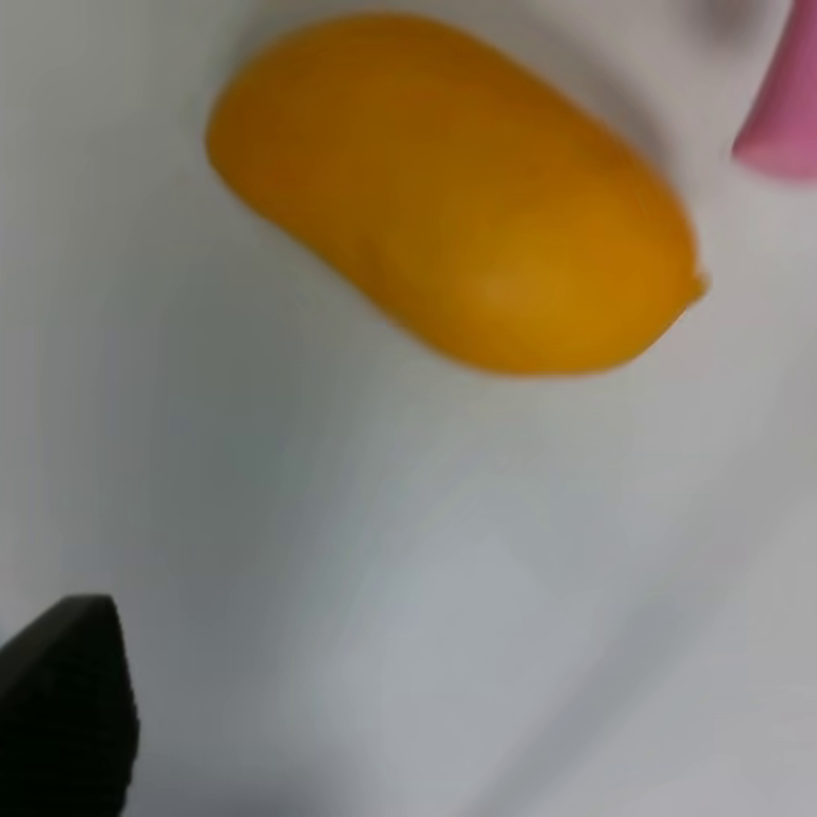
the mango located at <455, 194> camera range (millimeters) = 249
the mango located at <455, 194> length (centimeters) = 12.4
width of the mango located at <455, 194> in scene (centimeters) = 6.9
